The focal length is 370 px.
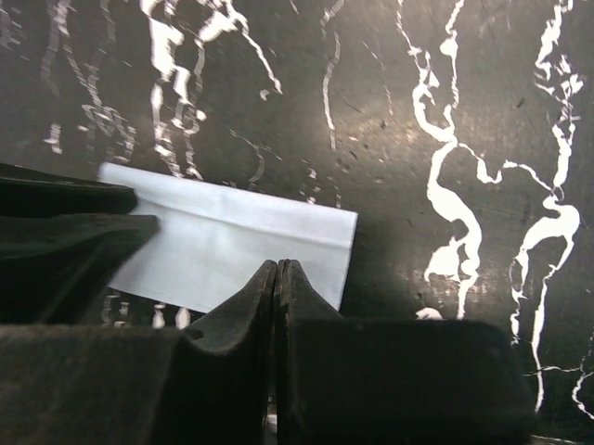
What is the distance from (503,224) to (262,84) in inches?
5.18

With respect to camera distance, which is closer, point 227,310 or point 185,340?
point 185,340

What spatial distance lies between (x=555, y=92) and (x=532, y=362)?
0.121 metres

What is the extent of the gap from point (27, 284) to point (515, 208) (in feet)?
0.650

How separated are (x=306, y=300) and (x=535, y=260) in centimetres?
12.2

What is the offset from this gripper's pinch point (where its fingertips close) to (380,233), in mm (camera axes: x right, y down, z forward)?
(48, -13, 26)

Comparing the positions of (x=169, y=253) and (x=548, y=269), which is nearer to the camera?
(x=548, y=269)

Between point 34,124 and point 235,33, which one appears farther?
point 34,124

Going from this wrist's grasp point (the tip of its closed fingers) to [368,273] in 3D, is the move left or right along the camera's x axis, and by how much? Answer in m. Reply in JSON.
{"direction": "right", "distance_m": 0.043}

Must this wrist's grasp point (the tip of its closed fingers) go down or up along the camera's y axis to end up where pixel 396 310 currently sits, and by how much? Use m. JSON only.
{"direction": "down", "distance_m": 0.024}

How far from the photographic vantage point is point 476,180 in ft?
0.539

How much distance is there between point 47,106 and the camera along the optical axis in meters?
0.207

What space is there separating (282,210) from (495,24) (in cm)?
12.6

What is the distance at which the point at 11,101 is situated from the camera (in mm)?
212

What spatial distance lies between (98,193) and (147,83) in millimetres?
66

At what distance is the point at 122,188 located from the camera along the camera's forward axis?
0.183 m

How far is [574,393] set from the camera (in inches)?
6.42

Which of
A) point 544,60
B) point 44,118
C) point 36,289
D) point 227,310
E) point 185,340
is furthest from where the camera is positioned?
point 44,118

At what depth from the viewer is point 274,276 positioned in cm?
12.1

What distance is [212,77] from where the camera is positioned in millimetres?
186

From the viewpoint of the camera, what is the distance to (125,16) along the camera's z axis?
0.632ft

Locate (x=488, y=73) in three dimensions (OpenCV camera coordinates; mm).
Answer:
(84, -67, 160)

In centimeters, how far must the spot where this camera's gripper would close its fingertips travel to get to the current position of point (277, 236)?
3.6

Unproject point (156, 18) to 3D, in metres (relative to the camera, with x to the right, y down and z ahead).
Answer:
(-0.074, -0.109, 0.189)

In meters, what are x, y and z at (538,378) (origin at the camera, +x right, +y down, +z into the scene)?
(0.110, 0.070, 0.165)

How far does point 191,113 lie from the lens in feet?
0.622

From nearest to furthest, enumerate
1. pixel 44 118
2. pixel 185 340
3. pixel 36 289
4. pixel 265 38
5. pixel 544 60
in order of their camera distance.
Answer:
pixel 185 340, pixel 36 289, pixel 544 60, pixel 265 38, pixel 44 118
